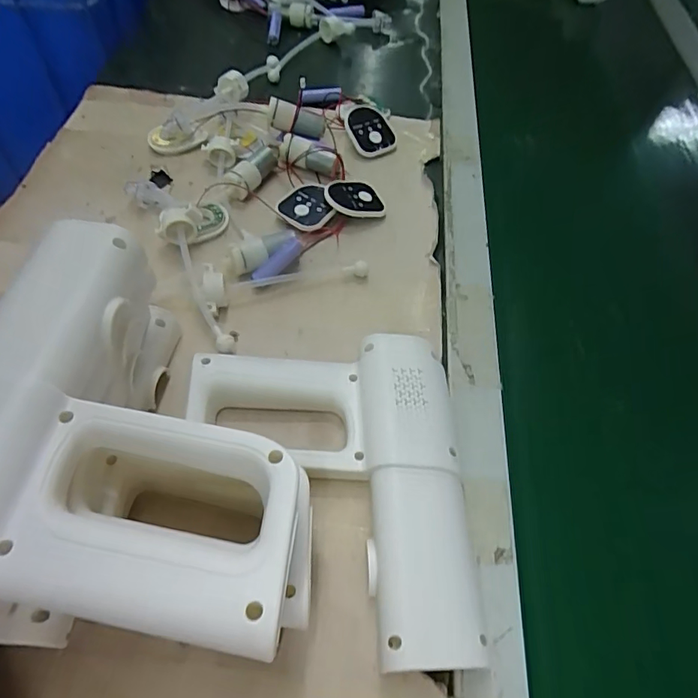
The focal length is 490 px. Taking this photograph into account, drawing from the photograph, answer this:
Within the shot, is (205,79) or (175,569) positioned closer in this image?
(175,569)

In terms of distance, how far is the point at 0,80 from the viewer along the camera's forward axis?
1.955 feet

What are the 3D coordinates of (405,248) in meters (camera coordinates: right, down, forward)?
(0.051, -0.091, 0.448)

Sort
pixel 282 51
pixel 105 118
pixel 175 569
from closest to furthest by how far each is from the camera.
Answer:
pixel 175 569 < pixel 105 118 < pixel 282 51

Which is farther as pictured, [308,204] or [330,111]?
[330,111]

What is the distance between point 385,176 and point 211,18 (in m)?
0.375

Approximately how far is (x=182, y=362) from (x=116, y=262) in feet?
0.367

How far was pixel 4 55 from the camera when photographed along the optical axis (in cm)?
57.6

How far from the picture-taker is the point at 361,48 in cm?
60.6

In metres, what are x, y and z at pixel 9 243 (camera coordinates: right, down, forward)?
(-0.291, -0.090, 0.424)

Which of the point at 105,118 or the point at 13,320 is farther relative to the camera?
the point at 105,118

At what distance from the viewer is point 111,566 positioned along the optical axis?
19.8 cm

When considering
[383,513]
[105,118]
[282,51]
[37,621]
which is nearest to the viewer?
[37,621]

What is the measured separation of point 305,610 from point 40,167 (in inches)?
18.55

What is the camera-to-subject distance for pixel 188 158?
49.1cm

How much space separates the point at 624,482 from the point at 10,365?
99.8 centimetres

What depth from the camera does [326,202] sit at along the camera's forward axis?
451 mm

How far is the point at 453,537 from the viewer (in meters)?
0.315

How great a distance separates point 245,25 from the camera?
0.628 metres

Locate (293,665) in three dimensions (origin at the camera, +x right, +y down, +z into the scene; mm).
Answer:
(-31, 180, 282)

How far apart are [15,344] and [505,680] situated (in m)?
0.309

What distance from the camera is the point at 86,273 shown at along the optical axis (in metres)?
0.268

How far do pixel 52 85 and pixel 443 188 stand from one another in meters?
0.491
